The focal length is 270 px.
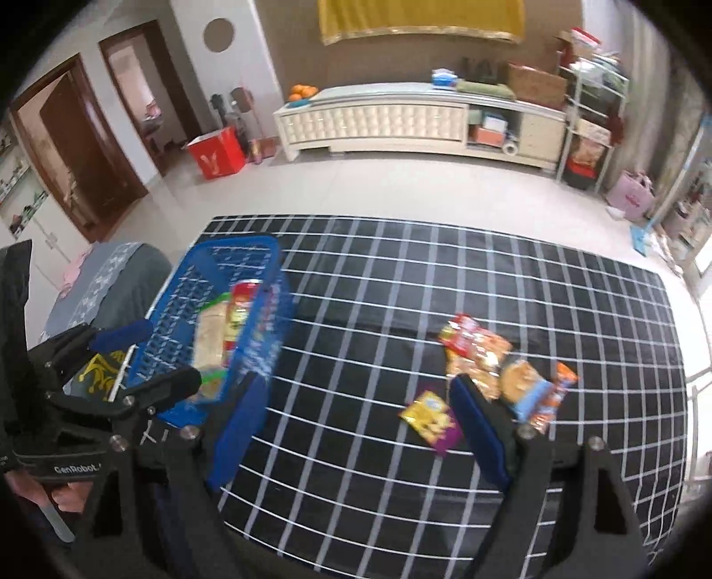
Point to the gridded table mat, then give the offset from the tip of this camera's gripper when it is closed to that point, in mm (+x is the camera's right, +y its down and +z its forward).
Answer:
(356, 356), offset (-2, 38, 239)

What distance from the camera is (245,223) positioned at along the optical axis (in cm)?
58.8

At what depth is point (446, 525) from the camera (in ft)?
0.742

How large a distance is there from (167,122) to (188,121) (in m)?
0.502

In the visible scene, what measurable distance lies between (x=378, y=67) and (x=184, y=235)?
1626mm

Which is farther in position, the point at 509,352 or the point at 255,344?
the point at 509,352

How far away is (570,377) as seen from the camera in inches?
10.50

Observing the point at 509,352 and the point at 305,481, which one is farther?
the point at 509,352

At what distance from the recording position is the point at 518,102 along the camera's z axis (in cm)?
95.6

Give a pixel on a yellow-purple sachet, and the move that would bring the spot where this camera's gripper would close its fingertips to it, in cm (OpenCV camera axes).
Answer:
(430, 417), offset (8.6, 10.1, 17.0)

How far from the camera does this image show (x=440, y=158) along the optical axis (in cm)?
140.3

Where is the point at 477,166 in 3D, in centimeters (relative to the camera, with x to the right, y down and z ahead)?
(69.3, -78.6, 132.4)

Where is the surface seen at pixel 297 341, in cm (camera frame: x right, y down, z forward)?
(-8.8, 5.7, 39.5)

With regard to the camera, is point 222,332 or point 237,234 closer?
point 222,332

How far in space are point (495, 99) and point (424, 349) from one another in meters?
1.432

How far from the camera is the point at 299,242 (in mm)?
514

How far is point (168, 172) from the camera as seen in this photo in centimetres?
232.5

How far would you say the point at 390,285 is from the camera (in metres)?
0.425

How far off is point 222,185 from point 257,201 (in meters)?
0.545
